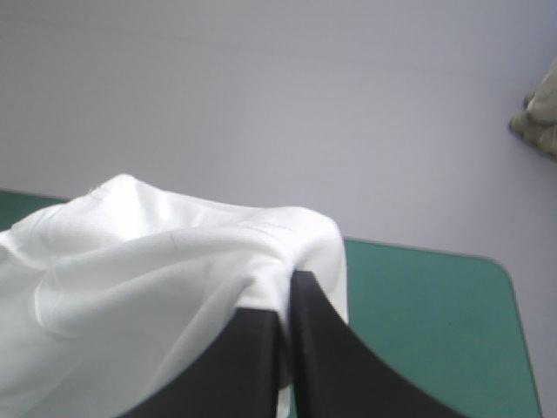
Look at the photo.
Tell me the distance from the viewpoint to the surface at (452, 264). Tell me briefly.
About 566 millimetres.

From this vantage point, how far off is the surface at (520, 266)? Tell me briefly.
569 millimetres, roughly.

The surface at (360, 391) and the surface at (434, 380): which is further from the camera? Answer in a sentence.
I think the surface at (434, 380).

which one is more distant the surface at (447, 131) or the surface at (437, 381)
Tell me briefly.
Farther: the surface at (447, 131)

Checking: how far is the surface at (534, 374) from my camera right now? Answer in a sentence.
Its depth is about 480 millimetres.

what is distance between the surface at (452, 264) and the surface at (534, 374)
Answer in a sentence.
That's roughly 149 millimetres.

